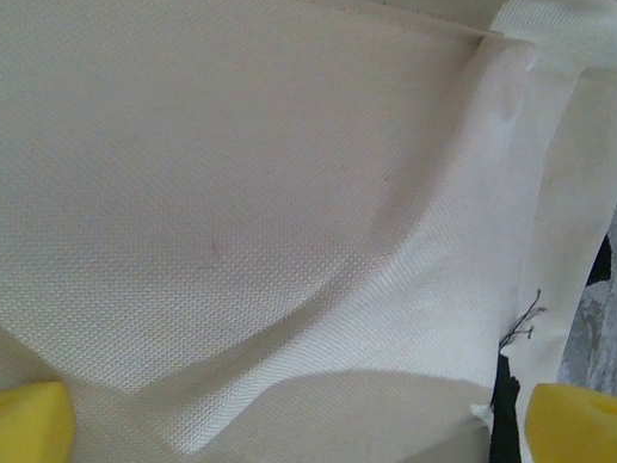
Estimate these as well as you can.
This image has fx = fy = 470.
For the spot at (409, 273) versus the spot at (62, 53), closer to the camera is the spot at (62, 53).
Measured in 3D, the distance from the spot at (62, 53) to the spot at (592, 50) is 0.15 metres.
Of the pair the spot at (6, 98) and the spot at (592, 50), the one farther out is the spot at (592, 50).
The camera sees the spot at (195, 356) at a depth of 0.10 metres.
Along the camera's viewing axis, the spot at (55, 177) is 0.09 metres out.
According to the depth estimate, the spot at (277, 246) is 0.11 metres from the camera.
